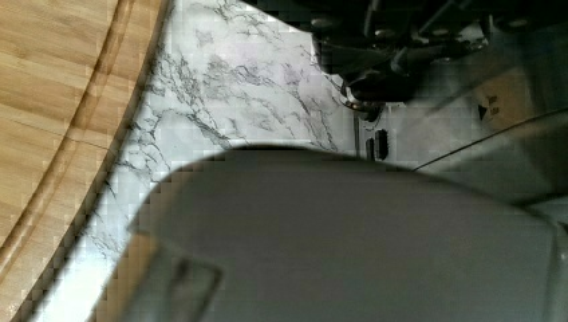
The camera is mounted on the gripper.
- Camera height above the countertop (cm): 26.2
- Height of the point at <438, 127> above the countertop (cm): 11.6
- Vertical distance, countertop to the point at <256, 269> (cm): 22.1
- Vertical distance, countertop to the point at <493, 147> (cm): 14.2
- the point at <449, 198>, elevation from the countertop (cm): 21.4
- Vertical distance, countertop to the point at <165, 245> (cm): 22.1
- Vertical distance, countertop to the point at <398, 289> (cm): 21.6
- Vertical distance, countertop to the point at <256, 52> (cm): 0.0
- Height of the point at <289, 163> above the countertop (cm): 21.8
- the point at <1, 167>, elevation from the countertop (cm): 1.8
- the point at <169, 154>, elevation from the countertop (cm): 0.0
